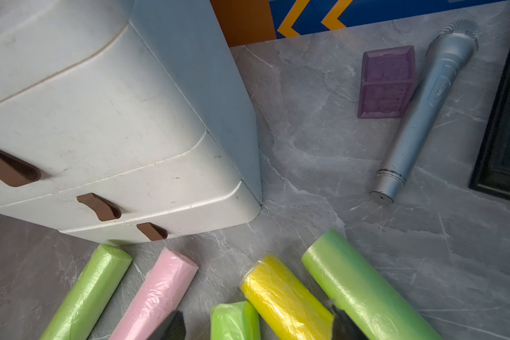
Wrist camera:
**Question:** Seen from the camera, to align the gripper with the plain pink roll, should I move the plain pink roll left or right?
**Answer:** Right.

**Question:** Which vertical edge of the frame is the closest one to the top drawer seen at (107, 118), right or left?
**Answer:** Left.

